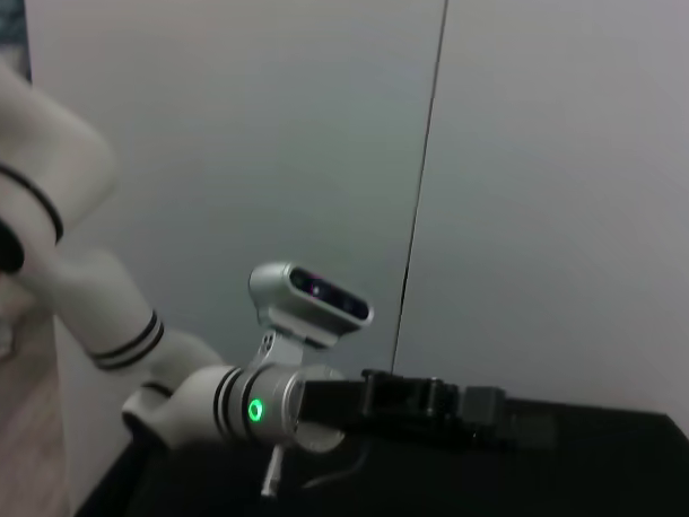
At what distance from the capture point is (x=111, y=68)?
682 millimetres

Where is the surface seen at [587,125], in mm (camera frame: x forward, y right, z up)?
(673, 239, 131)

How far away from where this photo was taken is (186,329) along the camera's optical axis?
2.549 ft

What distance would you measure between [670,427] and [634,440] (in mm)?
77

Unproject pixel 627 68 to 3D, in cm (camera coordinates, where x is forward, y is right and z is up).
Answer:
(65.3, 26.9, 18.1)

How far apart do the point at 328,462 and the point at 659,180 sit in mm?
443

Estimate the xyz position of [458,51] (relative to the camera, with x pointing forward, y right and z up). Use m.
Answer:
(0.653, 0.108, 0.197)

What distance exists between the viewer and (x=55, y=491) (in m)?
1.615

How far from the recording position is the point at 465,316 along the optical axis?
75.9 centimetres

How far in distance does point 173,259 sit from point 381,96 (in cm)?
28.3

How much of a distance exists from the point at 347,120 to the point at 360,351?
264mm

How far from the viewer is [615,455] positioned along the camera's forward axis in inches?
30.34

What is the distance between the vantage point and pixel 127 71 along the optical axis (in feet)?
2.238

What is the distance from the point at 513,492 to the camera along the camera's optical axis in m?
0.699

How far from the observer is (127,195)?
725 millimetres

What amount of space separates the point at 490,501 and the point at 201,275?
1.255ft

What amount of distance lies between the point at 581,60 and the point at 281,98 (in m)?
0.289

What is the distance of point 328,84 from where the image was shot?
0.672 m
